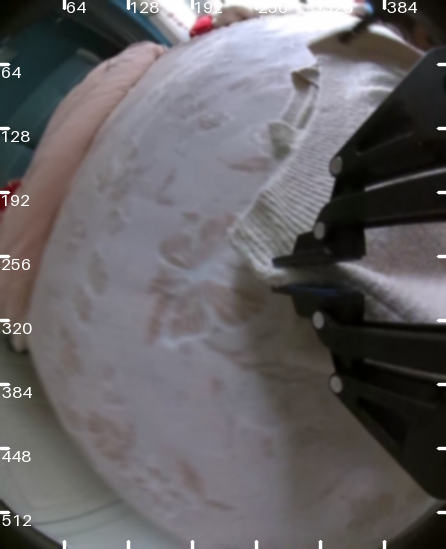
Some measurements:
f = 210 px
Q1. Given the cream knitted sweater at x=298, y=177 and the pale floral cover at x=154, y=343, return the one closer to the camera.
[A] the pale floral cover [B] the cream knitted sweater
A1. B

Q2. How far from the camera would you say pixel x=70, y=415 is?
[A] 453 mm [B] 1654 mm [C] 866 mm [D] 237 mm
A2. D

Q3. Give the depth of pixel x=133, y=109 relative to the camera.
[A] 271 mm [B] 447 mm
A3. B

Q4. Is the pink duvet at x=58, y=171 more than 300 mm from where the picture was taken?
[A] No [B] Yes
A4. B

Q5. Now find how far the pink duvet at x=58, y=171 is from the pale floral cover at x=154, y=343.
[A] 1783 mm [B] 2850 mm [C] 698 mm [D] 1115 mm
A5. C

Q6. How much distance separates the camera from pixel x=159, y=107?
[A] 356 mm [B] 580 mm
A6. A

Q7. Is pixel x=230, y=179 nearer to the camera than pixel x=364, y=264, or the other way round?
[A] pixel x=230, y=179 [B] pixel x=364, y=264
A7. B

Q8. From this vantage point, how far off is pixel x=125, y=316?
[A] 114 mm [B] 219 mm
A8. B

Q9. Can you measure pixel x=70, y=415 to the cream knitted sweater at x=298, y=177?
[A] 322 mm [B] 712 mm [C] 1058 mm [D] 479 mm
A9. D

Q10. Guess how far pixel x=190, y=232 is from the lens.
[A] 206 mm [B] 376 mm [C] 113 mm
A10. A

